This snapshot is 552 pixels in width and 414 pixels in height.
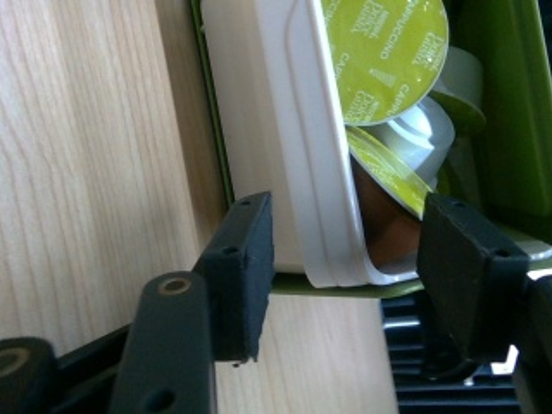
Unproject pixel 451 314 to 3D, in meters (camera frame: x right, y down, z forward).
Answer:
(0.038, 0.024, 0.079)

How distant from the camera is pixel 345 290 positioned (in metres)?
0.12

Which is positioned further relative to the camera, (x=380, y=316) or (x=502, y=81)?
(x=380, y=316)

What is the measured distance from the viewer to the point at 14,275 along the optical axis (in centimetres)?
8.3

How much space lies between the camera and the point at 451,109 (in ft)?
0.49

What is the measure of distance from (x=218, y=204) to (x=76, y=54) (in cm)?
7.5

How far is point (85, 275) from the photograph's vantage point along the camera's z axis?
0.320 feet

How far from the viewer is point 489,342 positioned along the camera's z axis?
2.79 inches

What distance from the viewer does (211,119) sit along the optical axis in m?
0.17

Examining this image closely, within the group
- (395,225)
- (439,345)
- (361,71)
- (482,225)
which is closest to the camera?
(482,225)

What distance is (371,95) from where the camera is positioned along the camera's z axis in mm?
117

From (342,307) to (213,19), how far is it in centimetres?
25.2

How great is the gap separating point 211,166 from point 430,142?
0.296 feet

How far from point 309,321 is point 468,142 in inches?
5.73

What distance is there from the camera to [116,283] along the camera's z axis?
4.17 inches

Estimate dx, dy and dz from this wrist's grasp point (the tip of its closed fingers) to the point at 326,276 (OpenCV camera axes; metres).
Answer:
(-0.004, 0.014, 0.001)

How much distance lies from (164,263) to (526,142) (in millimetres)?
135

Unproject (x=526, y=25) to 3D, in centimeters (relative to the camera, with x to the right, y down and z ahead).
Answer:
(8.8, -6.4, 12.4)

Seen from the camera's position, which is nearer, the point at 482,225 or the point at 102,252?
the point at 482,225

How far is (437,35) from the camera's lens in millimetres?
114

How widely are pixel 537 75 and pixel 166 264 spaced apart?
142 millimetres

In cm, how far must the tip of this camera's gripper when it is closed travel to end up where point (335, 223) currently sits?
0.6

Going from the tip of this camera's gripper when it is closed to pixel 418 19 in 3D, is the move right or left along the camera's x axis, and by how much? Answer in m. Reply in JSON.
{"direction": "right", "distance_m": 0.026}

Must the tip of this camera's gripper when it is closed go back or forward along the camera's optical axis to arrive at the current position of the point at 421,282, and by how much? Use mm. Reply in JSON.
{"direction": "back", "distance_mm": 18}

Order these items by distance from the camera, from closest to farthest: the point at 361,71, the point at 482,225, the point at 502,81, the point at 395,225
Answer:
the point at 482,225 < the point at 395,225 < the point at 361,71 < the point at 502,81

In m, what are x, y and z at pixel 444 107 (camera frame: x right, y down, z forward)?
(0.069, -0.041, 0.147)

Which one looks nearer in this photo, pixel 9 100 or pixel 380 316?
pixel 9 100
